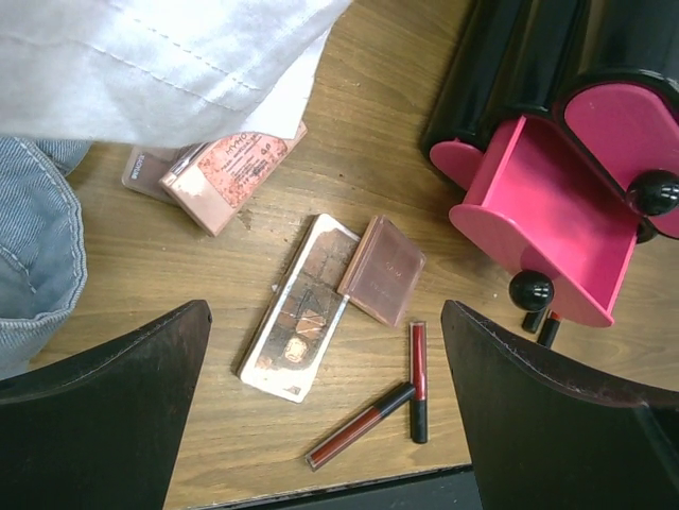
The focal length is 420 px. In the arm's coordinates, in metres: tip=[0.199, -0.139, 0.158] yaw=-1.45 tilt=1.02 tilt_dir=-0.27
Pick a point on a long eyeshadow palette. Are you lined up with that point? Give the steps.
Long eyeshadow palette: at (303, 319)
Where the gripper would land if lowered vertically: (215, 295)
Gap right in the image ≈ 0.059 m
Gap up in the image ≈ -0.018 m
Image right, in the arm's axes = (cos(yaw), sin(yaw)) = (cos(-1.45), sin(-1.45)) = (0.121, -0.993)
Image up, in the arm's axes = (-sin(yaw), cos(yaw)) = (0.993, 0.121)
Move = gap right * image right + gap up * image up = 0.059 * (0.121, -0.993) + (-0.018) * (0.993, 0.121) = (-0.011, -0.061) m
Target = tip + move = (0.199, -0.139) + (-0.011, -0.061) = (0.188, -0.200) m
Length of the move = sqrt((-0.011)^2 + (-0.061)^2) = 0.062 m
Lined up (within 0.02 m)? 0.062 >= 0.02, so no
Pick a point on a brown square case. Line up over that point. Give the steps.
Brown square case: at (382, 267)
Where the gripper would land if lowered vertically: (215, 295)
Gap right in the image ≈ 0.121 m
Gap up in the image ≈ 0.020 m
Image right, in the arm's axes = (cos(yaw), sin(yaw)) = (cos(-1.45), sin(-1.45)) = (0.121, -0.993)
Image up, in the arm's axes = (-sin(yaw), cos(yaw)) = (0.993, 0.121)
Move = gap right * image right + gap up * image up = 0.121 * (0.121, -0.993) + 0.020 * (0.993, 0.121) = (0.035, -0.118) m
Target = tip + move = (0.199, -0.139) + (0.035, -0.118) = (0.234, -0.257) m
Length of the move = sqrt(0.035^2 + (-0.118)^2) = 0.123 m
Lined up already (within 0.02 m)? 0.123 >= 0.02, so no
